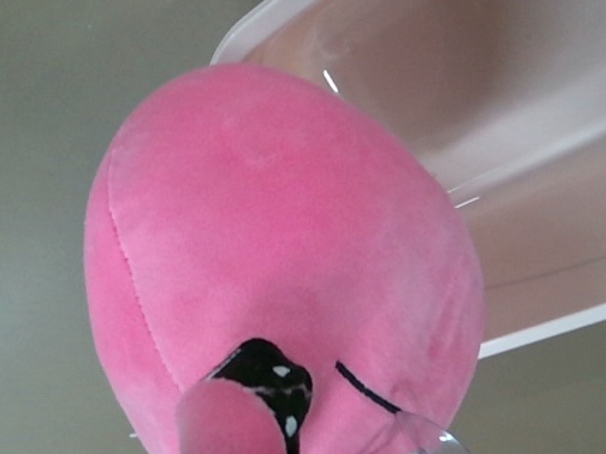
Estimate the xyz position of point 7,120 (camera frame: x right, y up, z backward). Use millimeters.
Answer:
(-253, 91, -463)

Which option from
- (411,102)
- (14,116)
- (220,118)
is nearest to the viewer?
(220,118)

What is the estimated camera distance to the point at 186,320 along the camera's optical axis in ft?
0.57

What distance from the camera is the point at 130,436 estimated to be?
67.9 cm

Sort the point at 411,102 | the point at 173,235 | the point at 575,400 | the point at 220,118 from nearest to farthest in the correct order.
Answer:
the point at 173,235 → the point at 220,118 → the point at 411,102 → the point at 575,400

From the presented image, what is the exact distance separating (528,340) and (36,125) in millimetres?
414

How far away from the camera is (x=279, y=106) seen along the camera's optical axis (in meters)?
0.21

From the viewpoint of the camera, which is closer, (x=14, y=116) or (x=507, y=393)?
(x=14, y=116)

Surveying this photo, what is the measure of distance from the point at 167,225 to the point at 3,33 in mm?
338

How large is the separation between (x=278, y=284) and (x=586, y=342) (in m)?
0.41

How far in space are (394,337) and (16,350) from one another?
1.901ft

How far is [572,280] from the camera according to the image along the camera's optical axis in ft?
1.06

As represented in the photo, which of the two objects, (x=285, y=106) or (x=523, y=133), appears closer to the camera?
(x=285, y=106)

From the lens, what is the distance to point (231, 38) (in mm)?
268

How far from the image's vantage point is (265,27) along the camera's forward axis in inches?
10.57

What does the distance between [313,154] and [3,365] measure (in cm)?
61.0

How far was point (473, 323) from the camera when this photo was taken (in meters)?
0.22

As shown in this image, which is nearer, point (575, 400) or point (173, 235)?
point (173, 235)

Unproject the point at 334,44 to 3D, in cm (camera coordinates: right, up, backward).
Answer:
(2.2, 12.5, -37.9)

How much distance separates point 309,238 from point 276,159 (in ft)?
0.11

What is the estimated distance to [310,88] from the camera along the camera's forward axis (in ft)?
0.77

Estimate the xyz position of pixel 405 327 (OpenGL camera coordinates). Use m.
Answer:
(0.037, -0.036, -0.197)

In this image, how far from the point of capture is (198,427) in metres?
0.11
